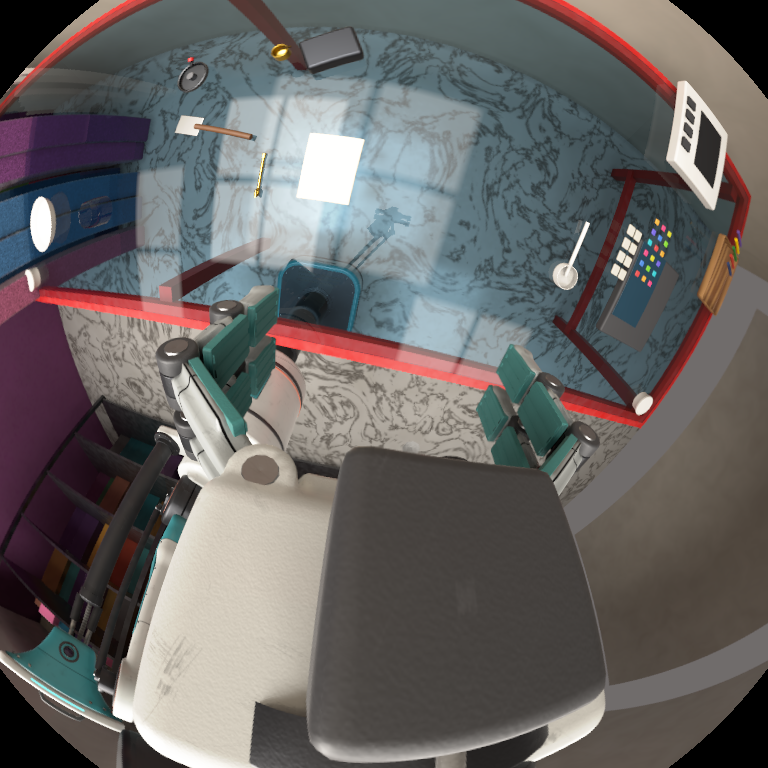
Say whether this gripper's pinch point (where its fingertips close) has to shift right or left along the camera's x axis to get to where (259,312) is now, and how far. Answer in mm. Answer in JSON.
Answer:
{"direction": "left", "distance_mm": 55}

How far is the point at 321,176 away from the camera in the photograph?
0.536 m

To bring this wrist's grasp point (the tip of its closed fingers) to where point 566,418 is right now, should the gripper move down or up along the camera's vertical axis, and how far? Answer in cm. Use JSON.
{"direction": "down", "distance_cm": 3.0}

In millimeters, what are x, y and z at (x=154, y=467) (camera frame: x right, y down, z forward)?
(-589, 214, 553)

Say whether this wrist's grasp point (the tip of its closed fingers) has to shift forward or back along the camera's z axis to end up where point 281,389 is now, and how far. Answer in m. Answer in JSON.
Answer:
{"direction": "forward", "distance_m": 0.611}

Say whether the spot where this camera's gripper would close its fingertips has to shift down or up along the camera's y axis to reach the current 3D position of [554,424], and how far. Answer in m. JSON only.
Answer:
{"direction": "down", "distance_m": 0.032}

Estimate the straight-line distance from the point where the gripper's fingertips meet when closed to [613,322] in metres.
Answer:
0.908

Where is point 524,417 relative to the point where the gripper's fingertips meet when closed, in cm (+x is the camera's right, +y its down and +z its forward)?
(6.0, 3.1, -3.1)

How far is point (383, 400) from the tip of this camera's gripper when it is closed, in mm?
2020

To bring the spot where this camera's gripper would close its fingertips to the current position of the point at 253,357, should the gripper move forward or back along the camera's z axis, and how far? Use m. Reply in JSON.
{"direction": "back", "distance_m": 0.024}

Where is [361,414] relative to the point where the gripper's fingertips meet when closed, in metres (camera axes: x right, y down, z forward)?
(-0.180, 0.256, 2.106)

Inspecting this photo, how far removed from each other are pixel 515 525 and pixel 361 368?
198.1 cm

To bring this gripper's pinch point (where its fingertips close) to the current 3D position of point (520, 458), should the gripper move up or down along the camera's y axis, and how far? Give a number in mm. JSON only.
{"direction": "down", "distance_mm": 49}

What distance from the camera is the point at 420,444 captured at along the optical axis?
2447mm

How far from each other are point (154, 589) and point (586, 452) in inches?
22.03

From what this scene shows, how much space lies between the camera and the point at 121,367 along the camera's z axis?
6.703 ft

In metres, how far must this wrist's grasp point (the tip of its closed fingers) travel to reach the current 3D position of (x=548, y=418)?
0.084

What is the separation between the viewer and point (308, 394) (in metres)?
2.152

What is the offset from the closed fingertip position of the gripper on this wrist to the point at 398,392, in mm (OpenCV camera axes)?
(104, 78, 1966)

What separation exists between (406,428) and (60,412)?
404.1cm
